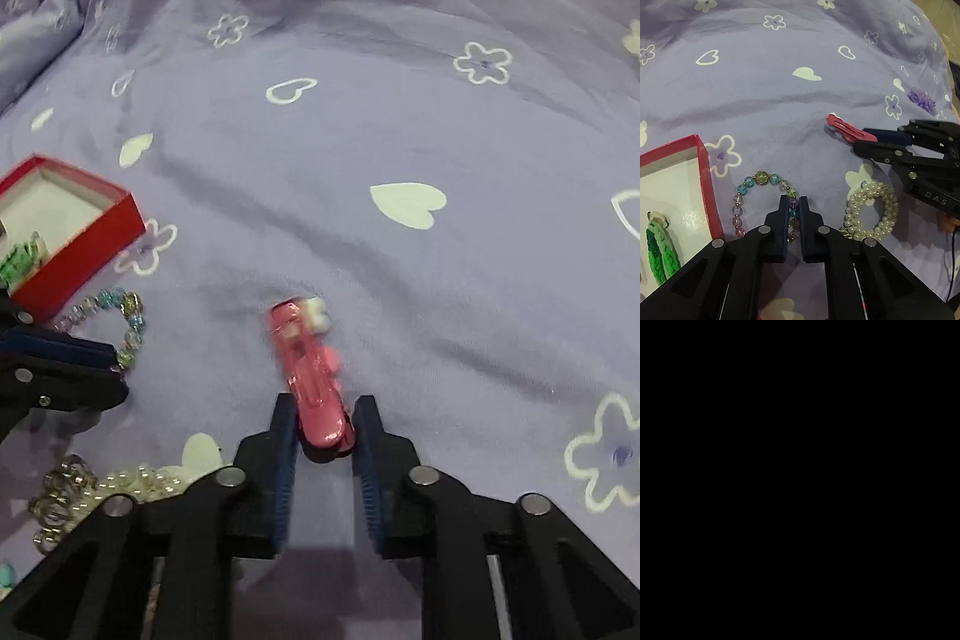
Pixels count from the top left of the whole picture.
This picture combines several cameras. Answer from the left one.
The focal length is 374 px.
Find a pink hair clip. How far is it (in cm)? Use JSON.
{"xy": [308, 371], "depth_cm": 12.4}
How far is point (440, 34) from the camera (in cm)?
21.9
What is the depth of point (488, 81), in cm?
20.7
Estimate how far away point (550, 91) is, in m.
0.19
